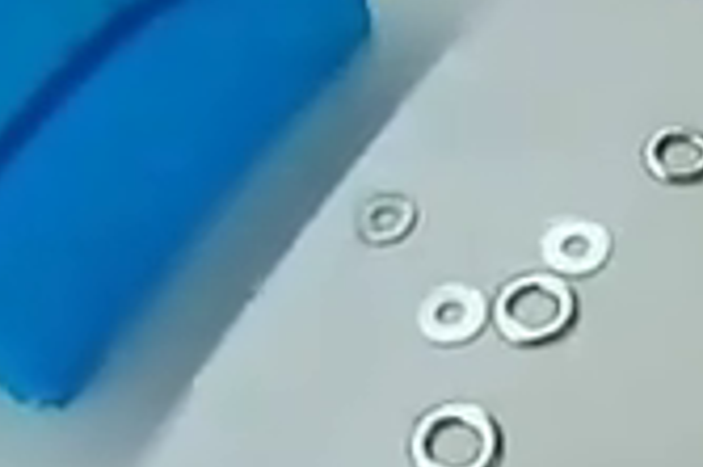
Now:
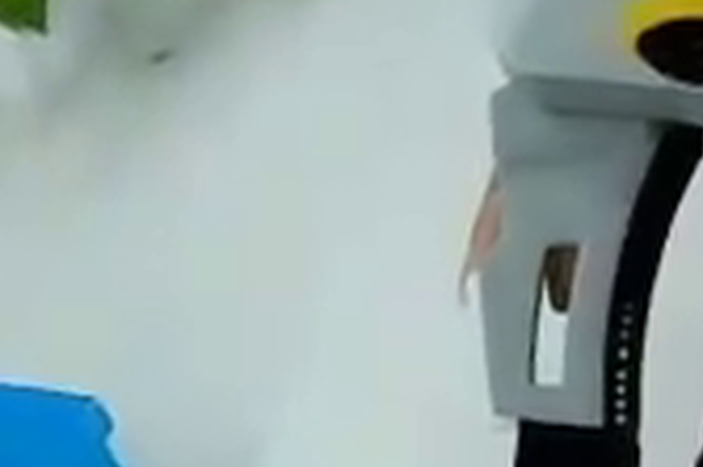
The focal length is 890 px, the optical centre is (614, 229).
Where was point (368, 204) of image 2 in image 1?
out of view
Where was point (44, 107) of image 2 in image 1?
out of view
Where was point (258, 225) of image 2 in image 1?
out of view
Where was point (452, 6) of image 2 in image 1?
out of view
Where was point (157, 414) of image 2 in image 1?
out of view
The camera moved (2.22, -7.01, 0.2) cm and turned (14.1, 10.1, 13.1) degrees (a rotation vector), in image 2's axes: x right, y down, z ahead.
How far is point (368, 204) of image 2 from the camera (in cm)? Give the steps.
Match in image 1: out of view, so can't triangulate
Estimated depth ≈ 39.1 cm
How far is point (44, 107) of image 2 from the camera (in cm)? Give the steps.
Match in image 1: out of view, so can't triangulate
Estimated depth ≈ 53.5 cm
